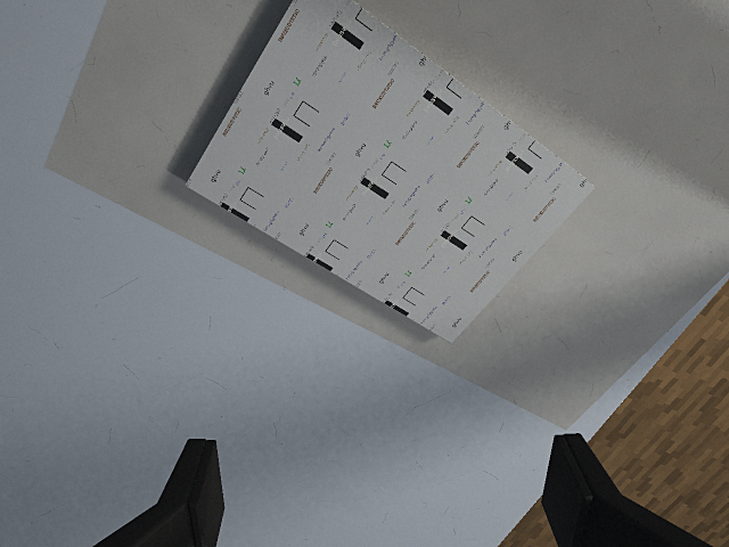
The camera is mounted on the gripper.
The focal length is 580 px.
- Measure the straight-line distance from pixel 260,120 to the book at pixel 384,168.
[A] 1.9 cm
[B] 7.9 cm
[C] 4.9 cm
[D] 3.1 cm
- B
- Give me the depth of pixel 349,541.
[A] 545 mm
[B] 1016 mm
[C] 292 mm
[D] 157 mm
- A
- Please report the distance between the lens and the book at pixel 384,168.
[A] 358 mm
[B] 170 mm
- A
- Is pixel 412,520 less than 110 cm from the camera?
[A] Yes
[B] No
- A
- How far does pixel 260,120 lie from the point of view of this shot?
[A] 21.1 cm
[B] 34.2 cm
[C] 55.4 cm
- B
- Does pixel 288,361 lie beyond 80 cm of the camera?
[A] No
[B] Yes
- A
